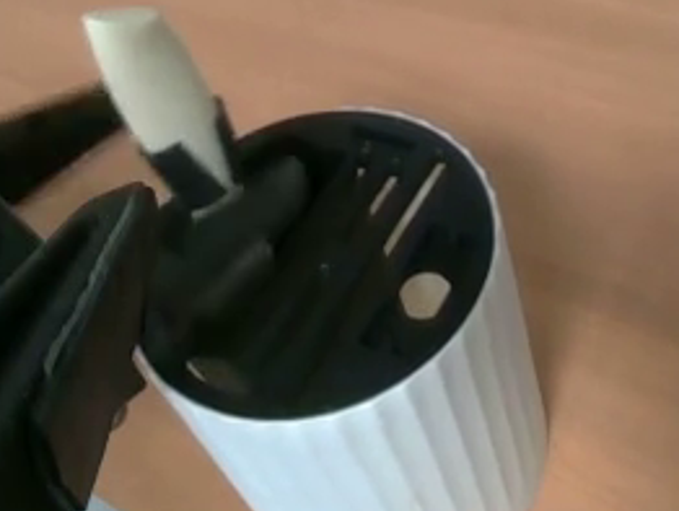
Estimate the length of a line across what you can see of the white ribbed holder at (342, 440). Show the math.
Physical size ≈ 13.4 cm
Edge pixels: (243, 497), (527, 335)
Apparent size = sqrt((527 - 243)^2 + (497 - 335)^2) = 327 px
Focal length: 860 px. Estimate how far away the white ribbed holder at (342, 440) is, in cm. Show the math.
Distance = focal length * physical size / apparent size = 860 * 13.4 / 327 = 35.2 cm
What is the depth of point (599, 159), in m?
0.599
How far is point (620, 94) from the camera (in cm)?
63.8
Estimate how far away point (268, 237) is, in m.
0.330
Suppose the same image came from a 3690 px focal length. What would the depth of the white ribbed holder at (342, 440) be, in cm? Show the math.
Distance = focal length * physical size / apparent size = 3690 * 13.4 / 327 = 151.2 cm
